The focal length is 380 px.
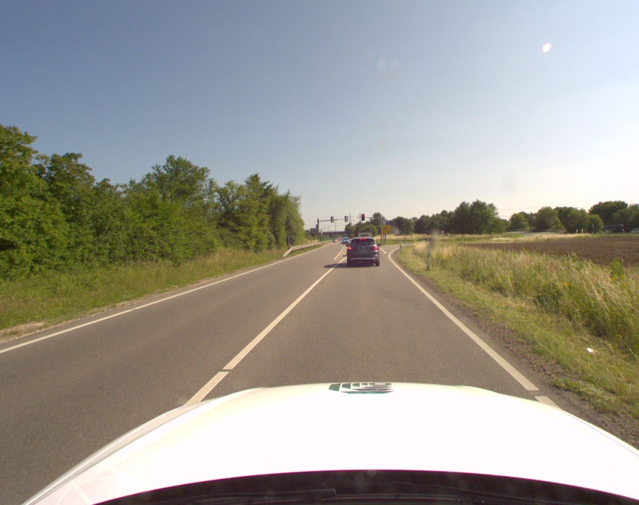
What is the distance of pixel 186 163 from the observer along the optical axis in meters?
29.0

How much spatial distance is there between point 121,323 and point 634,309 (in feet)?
28.4

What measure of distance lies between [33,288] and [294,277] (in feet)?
26.7

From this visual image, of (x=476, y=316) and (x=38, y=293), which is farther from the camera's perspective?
(x=38, y=293)

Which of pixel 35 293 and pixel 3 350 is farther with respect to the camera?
pixel 35 293

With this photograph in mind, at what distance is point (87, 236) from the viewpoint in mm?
13723

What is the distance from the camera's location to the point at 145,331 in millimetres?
6794

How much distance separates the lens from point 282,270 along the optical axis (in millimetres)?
19277

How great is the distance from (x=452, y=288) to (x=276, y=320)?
5509 mm

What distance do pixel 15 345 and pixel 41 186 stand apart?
8.87 metres

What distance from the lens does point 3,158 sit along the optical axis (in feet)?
39.1

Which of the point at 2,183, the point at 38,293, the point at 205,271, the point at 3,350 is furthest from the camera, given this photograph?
the point at 205,271

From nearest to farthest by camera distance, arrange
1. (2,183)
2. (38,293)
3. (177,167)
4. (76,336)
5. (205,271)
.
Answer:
(76,336)
(38,293)
(2,183)
(205,271)
(177,167)

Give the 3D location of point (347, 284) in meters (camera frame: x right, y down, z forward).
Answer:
(0.98, 1.03, 12.81)

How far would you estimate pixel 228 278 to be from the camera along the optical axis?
15753mm

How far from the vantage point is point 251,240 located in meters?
33.7

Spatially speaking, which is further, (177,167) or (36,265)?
(177,167)

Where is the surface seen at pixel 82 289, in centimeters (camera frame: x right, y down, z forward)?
(-687, 104, 1204)

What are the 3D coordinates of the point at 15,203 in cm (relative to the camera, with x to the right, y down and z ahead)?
(-842, -137, 1157)

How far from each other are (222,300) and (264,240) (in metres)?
26.6

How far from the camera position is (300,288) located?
39.2 ft

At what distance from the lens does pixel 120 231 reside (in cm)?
1591

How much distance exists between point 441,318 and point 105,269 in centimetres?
1189
